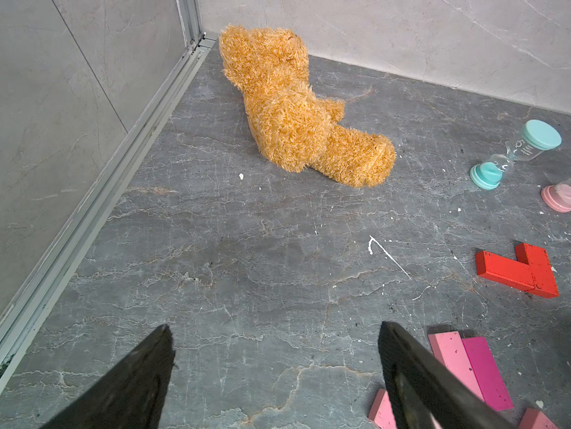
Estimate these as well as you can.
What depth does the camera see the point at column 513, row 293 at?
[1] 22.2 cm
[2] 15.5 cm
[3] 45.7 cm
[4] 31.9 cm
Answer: 4
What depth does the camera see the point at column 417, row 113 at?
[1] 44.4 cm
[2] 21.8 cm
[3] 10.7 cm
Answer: 1
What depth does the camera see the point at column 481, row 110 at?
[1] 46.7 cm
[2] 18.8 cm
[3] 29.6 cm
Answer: 1
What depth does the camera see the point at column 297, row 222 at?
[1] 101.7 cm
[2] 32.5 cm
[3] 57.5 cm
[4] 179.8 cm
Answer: 2
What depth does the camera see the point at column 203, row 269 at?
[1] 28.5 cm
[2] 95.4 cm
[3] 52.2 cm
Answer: 1
